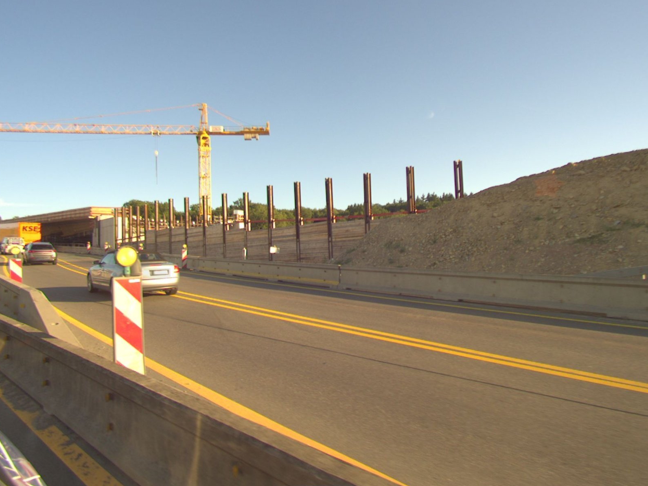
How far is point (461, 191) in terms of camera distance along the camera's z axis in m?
22.6

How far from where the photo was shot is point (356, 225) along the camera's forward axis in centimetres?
2699

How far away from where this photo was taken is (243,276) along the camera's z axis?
18.8 metres

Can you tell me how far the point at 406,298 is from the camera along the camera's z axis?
1166 cm

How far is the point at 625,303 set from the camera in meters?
8.22

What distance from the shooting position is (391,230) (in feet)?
65.6

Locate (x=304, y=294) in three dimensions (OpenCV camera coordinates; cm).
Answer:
(-60, 154, 1245)

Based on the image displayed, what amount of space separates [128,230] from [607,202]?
47923mm

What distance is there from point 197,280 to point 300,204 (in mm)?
20595

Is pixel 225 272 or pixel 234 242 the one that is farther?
pixel 234 242

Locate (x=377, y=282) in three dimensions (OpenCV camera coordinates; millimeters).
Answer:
(1647, 1188, 12670)

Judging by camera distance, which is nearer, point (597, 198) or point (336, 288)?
point (336, 288)

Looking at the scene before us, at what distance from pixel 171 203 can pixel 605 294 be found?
41080 millimetres

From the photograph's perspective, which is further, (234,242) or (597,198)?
(234,242)

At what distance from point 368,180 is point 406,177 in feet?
9.73

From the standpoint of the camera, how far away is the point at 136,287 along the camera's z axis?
32.8 feet

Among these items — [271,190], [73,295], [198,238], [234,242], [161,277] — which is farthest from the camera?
[198,238]

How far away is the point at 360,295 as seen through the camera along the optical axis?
1242 cm

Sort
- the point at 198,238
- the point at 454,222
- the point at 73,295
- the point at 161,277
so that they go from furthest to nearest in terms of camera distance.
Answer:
1. the point at 198,238
2. the point at 454,222
3. the point at 73,295
4. the point at 161,277

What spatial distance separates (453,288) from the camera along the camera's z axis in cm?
1087

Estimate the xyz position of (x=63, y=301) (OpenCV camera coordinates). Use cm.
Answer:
(-748, 163, 1161)

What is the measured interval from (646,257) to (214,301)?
12302 millimetres

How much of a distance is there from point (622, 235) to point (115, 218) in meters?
52.8
